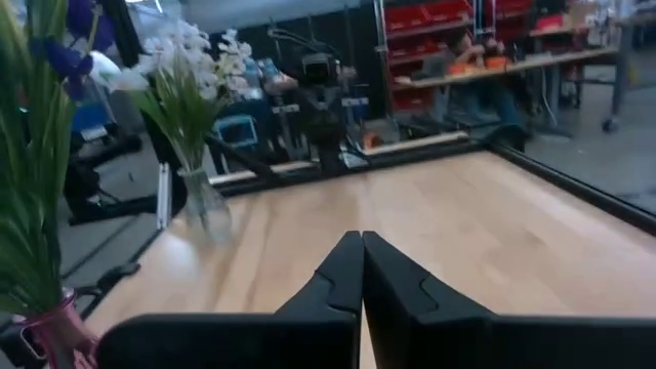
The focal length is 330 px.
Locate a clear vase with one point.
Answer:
[208, 213]

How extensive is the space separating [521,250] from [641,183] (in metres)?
2.351

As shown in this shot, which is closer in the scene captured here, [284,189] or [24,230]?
[24,230]

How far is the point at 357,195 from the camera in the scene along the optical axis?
0.659m

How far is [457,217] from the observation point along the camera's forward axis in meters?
0.510

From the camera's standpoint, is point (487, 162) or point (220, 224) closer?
point (220, 224)

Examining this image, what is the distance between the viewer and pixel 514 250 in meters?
0.413

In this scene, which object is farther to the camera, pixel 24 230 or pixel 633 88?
pixel 633 88

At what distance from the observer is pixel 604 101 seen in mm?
3588

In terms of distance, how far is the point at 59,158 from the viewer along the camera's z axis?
9.21 inches

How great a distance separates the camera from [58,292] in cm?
23.0

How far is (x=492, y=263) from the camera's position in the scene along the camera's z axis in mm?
398

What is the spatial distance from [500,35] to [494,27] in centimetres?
12.0

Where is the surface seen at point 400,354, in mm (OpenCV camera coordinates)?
(14, 34, 66)

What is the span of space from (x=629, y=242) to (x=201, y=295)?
536 millimetres

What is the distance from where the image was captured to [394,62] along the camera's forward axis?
12.690 feet

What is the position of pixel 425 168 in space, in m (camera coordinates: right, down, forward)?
(0.212, -0.037, 0.728)

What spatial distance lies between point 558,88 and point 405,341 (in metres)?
4.013
